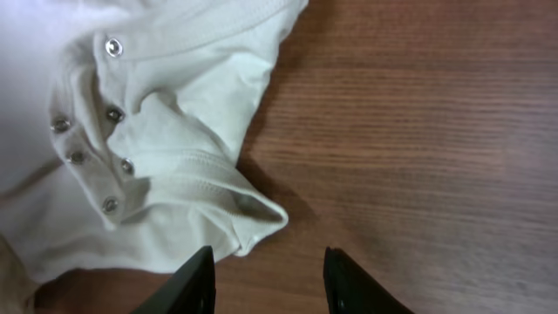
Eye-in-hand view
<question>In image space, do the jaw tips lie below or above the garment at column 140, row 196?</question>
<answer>The jaw tips appear below the garment at column 140, row 196 in the 2D image.</answer>
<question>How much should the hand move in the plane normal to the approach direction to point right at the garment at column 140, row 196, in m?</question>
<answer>Shift 0.083 m left and 0.022 m down.</answer>
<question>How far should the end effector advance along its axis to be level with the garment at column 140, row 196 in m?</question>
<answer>Approx. 0.073 m.</answer>
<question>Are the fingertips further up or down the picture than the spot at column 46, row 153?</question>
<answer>The fingertips are further down in the picture.</answer>
